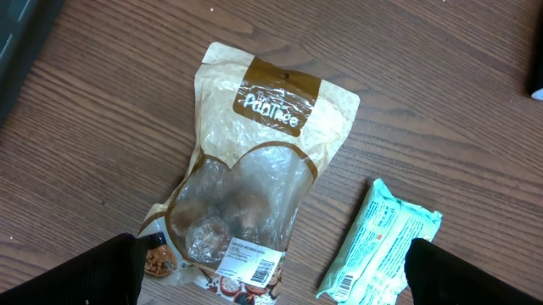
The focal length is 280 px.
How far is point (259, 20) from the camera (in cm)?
27.1
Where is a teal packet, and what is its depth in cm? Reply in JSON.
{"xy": [365, 280], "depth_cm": 26.3}
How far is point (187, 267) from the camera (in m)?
0.231
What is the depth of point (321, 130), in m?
0.263
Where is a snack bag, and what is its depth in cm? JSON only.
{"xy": [276, 114], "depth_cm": 25.3}
